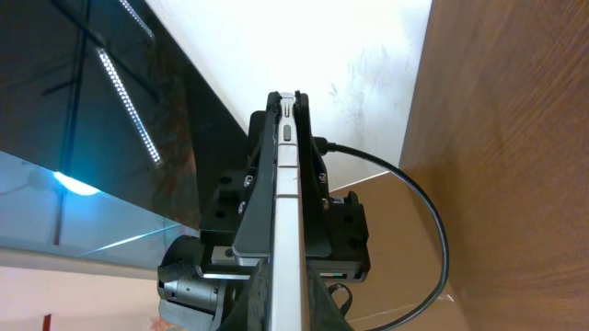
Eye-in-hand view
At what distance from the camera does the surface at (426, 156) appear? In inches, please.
28.0
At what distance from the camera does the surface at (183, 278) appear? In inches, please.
9.3
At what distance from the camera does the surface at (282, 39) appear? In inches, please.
17.8
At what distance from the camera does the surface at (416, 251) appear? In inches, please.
33.7
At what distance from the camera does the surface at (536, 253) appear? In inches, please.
15.8
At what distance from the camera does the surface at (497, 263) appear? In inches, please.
20.5
